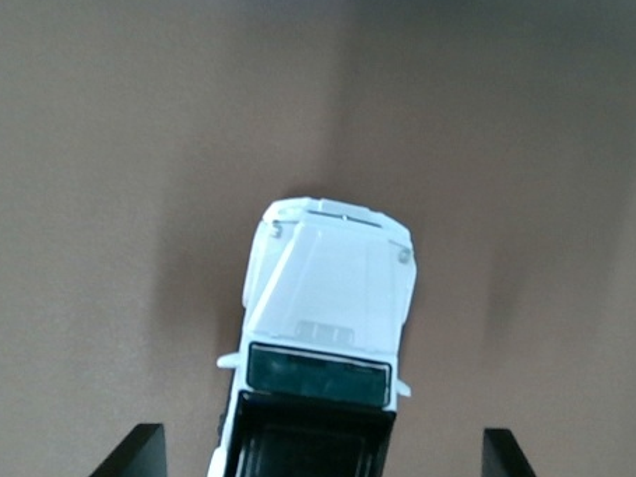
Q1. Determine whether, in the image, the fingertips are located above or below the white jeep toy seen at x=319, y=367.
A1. Below

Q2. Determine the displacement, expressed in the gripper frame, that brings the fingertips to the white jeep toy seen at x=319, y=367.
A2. Left: 0.1 inches, up: 1.0 inches, back: 0.5 inches

